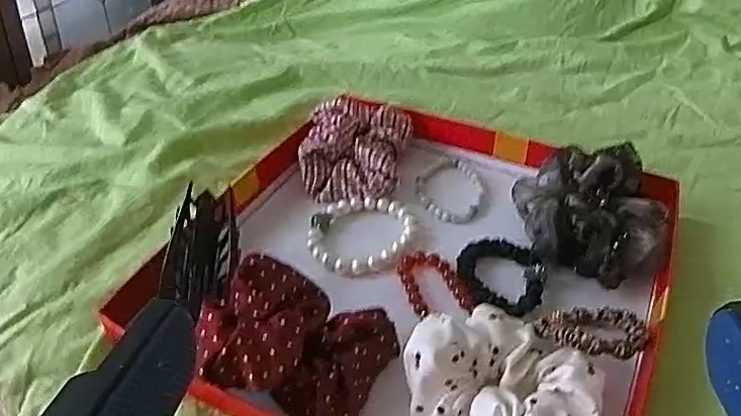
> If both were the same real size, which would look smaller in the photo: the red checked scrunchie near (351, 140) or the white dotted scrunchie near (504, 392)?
The red checked scrunchie.
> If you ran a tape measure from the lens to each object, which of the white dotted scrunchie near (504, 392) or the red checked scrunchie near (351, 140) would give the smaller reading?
The white dotted scrunchie.
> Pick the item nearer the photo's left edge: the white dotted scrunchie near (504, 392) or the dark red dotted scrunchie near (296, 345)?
The dark red dotted scrunchie.
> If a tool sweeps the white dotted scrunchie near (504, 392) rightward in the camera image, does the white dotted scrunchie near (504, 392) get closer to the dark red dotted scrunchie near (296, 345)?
No.
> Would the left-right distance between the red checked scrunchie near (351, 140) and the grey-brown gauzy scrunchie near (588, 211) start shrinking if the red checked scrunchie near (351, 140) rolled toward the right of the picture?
Yes.
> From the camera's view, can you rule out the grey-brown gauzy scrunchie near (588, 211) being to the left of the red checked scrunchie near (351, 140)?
Yes.
